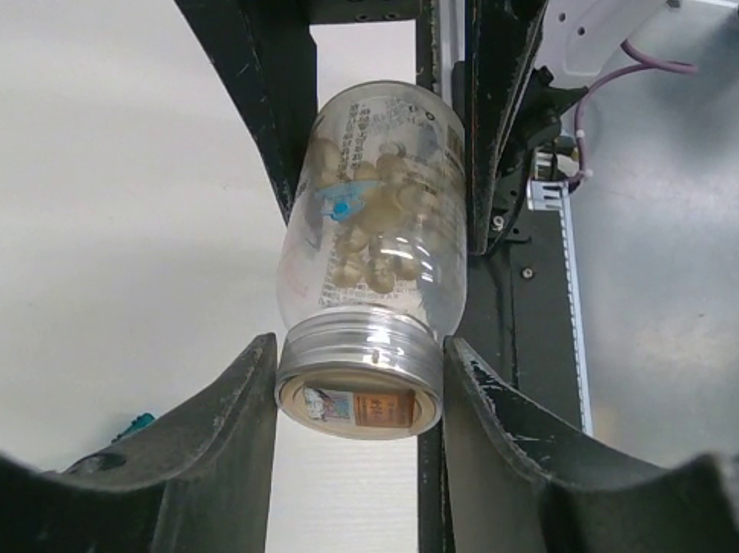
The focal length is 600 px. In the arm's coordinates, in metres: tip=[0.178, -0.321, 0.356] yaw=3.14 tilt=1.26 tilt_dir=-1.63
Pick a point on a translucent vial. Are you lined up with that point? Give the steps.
Translucent vial: at (372, 265)
Going straight down, the gripper lands at: (365, 349)
Gap right in the picture ≈ -0.001 m
Gap up in the picture ≈ 0.017 m
Picture right, in the arm's axes = (cos(yaw), sin(yaw)) = (cos(3.14), sin(3.14)) = (-1.000, 0.002)
Picture up, in the arm's axes = (-sin(yaw), cos(yaw)) = (-0.002, -1.000)
Move = gap right × picture right + gap up × picture up = -0.001 × (-1.000, 0.002) + 0.017 × (-0.002, -1.000) = (0.001, -0.017) m
Goal = tip + move = (0.178, -0.321) + (0.001, -0.017) = (0.179, -0.338) m
Length of the move = √(0.001² + (-0.017)²) = 0.017 m
Lined up (within 0.02 m)? 0.017 < 0.02, so yes
